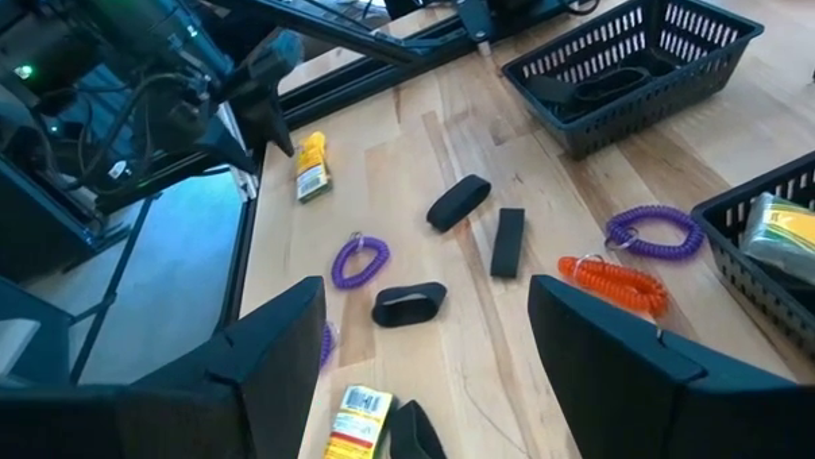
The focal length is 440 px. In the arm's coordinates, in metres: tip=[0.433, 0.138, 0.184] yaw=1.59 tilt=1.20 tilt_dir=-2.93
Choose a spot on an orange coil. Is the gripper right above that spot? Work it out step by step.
Orange coil: at (618, 282)
Where the gripper would land: below the picture
Error right in the picture: about 0.059 m
Error up in the picture: about 0.104 m
Picture right, in the arm's axes = (cos(yaw), sin(yaw)) = (cos(1.59), sin(1.59)) = (-0.019, 1.000)
Picture up, in the arm's axes = (-sin(yaw), cos(yaw)) = (-1.000, -0.019)
Move = error right * picture right + error up * picture up = 0.059 * (-0.019, 1.000) + 0.104 * (-1.000, -0.019) = (-0.105, 0.057) m
Target = tip + move = (0.433, 0.138) + (-0.105, 0.057) = (0.328, 0.195) m
Length of the move = sqrt((-0.105)^2 + 0.057^2) = 0.119 m
Lined up (within 0.02 m)? 0.119 >= 0.02, so no
